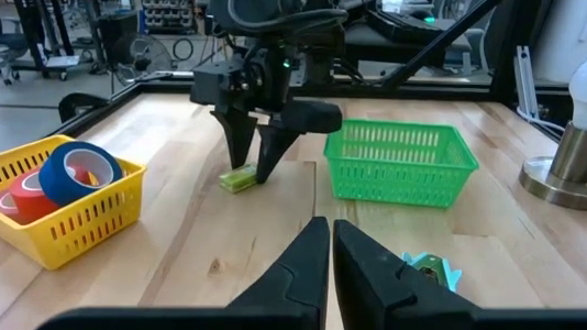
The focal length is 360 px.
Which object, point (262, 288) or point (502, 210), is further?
point (502, 210)

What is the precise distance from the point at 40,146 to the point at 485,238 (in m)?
0.472

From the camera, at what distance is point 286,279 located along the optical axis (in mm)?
67

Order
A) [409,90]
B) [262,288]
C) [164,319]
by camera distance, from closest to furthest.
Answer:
[164,319] < [262,288] < [409,90]

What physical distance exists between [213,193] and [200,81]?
0.390 ft

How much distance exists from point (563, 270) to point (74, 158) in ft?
1.421

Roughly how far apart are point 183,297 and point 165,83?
554 millimetres

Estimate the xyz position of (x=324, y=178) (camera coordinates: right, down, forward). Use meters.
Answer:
(0.038, 0.017, 0.429)

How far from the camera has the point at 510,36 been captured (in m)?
0.659

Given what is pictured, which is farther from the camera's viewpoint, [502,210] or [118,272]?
[502,210]

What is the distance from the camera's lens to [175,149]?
49.1 centimetres

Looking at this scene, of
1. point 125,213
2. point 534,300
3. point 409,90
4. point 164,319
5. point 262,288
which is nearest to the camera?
point 164,319

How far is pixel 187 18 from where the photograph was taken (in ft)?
11.512

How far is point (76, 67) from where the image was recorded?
3301 mm

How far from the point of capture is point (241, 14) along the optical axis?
0.312 meters

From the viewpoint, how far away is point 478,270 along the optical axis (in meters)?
0.293

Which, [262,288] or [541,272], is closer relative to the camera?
[262,288]

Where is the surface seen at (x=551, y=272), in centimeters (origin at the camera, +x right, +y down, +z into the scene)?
(21.6, 9.0, 29.0)

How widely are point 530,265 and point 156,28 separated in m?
3.780

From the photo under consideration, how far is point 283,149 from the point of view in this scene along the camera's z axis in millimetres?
399

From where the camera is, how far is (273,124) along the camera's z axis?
383 mm

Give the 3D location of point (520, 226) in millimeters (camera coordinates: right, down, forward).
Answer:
(228, 61, 350)

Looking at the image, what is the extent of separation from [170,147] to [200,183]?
0.367ft
